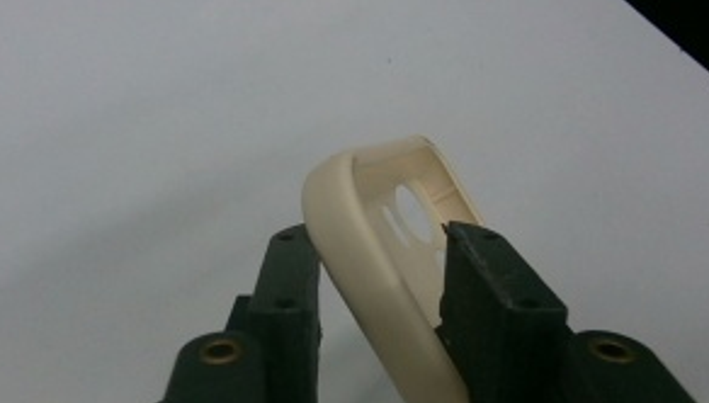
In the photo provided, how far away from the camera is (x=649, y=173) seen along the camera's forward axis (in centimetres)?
32.5

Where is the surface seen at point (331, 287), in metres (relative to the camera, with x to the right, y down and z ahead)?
(-0.010, 0.038, 0.227)

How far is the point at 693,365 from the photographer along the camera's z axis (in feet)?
0.86

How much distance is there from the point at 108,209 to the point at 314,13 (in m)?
0.17

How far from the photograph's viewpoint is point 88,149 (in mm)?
228

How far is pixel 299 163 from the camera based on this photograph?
0.26 meters

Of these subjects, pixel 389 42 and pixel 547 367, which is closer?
pixel 547 367

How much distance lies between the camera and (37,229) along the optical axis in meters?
0.20

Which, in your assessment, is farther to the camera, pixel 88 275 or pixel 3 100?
pixel 3 100

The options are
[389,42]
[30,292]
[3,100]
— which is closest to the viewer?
[30,292]

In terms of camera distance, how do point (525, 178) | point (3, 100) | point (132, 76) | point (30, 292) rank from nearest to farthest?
point (30, 292), point (3, 100), point (132, 76), point (525, 178)

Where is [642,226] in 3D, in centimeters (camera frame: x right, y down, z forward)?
(16.2, 1.5, 30.1)

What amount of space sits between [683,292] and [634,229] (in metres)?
0.04

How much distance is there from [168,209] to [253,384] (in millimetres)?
177

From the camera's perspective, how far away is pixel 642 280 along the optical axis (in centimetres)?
28.1

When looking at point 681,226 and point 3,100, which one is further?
point 681,226

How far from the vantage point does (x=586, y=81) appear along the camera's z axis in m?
0.35

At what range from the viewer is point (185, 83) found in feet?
0.86

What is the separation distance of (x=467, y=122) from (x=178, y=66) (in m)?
0.16

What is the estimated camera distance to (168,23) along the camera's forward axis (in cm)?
27.9

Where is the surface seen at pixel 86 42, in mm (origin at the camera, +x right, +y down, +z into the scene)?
(-131, -78, 257)

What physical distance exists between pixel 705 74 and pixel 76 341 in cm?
43.9

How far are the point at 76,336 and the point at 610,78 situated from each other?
0.35 metres
